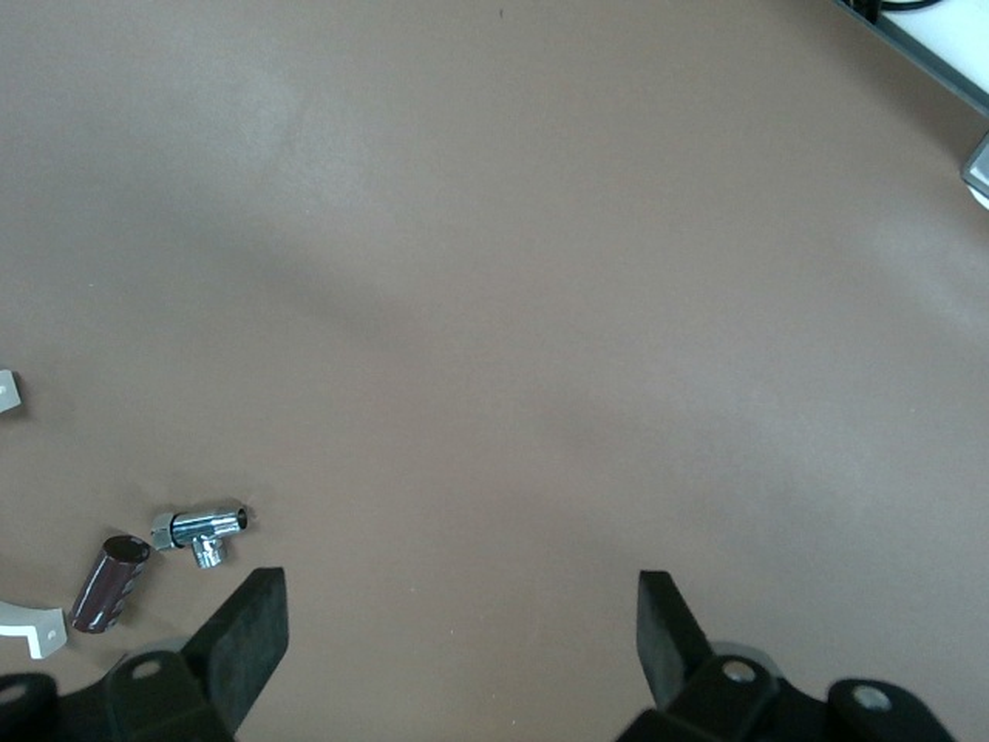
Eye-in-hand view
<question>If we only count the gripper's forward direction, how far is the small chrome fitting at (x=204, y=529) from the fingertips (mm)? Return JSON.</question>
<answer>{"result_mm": 230}</answer>
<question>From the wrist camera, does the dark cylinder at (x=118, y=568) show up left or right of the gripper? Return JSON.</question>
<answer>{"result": "left"}</answer>
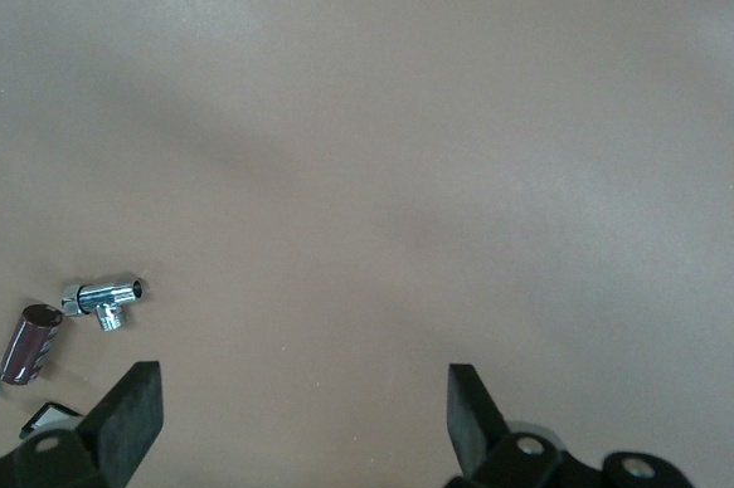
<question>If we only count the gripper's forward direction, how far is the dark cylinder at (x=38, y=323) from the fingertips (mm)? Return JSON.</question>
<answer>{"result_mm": 217}</answer>
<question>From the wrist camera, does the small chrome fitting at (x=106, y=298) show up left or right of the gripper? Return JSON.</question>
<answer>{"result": "left"}</answer>
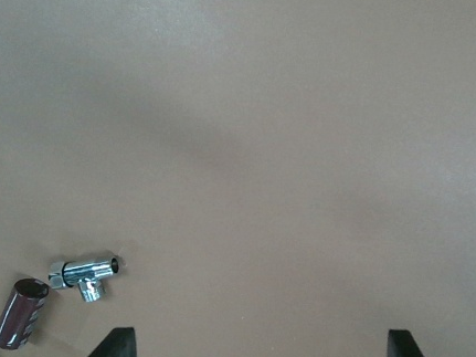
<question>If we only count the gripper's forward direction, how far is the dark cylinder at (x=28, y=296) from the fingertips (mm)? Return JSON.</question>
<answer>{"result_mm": 217}</answer>
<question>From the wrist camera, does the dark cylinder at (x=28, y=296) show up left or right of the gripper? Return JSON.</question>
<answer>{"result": "left"}</answer>
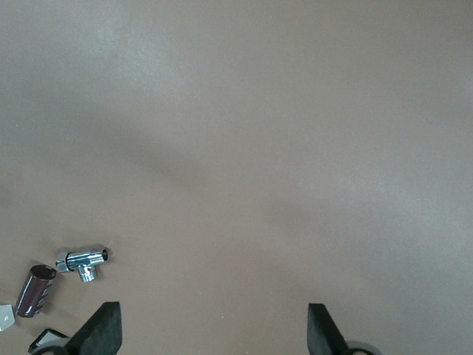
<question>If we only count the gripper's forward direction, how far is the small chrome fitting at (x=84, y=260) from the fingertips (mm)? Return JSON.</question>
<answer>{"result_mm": 215}</answer>
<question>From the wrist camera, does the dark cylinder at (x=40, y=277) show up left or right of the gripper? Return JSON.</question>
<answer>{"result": "left"}</answer>
